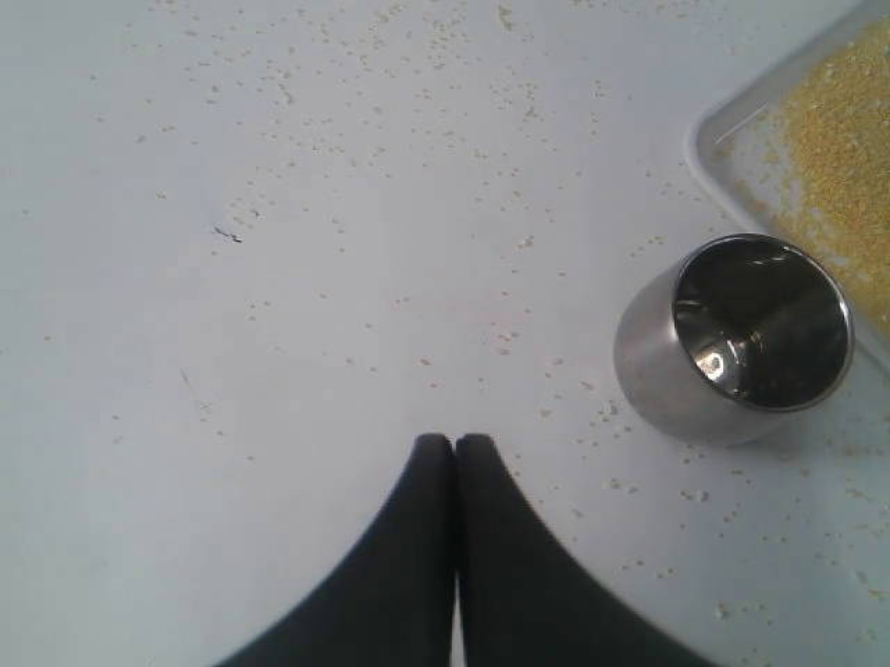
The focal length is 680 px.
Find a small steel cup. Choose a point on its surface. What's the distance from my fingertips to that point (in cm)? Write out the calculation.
Where the fingertips would meet: at (452, 485), depth ≈ 12.0 cm
Small steel cup: at (733, 341), depth ≈ 31.2 cm
Forward = object depth - fingertip depth = 31.2 - 12.0 = 19.2 cm
Right of the fingertips ≈ 13.0 cm
Down from the fingertips ≈ -1.4 cm
Straight-line distance = sqrt(forward^2 + right^2 + down^2) = sqrt(19.2^2 + 13.0^2 + (-1.4)^2) = 23.2 cm
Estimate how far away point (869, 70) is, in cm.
39.1
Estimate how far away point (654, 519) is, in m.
0.300
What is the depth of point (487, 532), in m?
0.084
